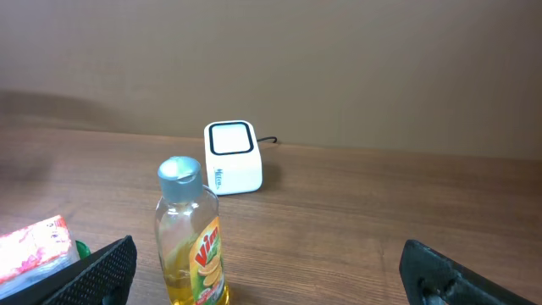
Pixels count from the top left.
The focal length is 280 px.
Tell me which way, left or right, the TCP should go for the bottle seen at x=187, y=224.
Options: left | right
left
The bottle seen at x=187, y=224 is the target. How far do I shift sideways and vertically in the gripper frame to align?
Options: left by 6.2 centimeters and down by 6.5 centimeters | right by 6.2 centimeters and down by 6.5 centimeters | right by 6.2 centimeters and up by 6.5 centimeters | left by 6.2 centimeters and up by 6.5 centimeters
left by 6.2 centimeters and down by 6.5 centimeters
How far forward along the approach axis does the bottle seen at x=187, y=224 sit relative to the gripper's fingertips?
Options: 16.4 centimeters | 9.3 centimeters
9.3 centimeters
